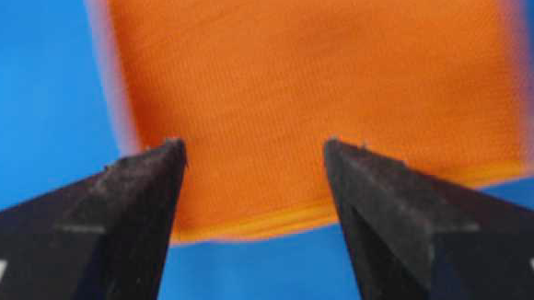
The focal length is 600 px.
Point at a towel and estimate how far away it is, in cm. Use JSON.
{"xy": [305, 41], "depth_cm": 21.9}
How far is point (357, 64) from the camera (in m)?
0.215
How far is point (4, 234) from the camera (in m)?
0.086
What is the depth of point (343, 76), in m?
0.216
